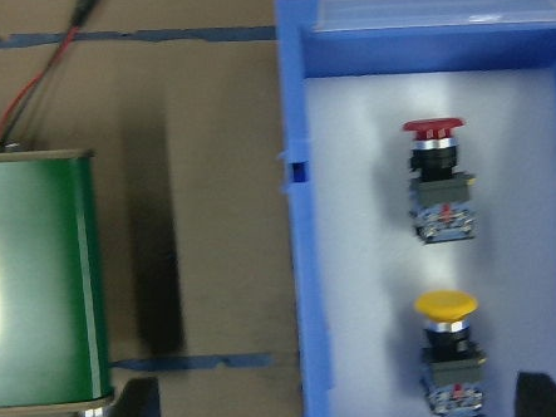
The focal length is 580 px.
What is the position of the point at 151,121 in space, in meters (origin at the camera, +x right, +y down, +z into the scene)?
(-0.092, -0.064, 0.426)

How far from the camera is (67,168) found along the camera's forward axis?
36.3cm

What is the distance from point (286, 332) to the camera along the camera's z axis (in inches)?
17.11

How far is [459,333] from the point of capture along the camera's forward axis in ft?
1.26

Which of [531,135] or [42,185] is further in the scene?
[531,135]

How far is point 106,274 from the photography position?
0.44 meters

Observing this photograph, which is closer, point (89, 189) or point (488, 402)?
point (89, 189)

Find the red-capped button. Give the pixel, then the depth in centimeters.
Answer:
(439, 178), 37.5 centimeters

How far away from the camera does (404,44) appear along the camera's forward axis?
0.36 m

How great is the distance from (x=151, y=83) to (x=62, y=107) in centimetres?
6.8

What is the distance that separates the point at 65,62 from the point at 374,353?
12.05 inches

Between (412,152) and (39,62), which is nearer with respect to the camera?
(412,152)

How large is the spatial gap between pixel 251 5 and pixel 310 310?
0.747ft

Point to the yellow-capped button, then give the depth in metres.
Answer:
(447,349), 0.388 metres

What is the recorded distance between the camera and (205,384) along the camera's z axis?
17.44 inches

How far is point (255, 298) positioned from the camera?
0.43m

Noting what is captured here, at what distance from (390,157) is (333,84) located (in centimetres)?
6.5

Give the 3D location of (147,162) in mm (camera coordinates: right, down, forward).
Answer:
(-96, -34, 429)

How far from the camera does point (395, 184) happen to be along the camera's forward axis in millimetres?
410
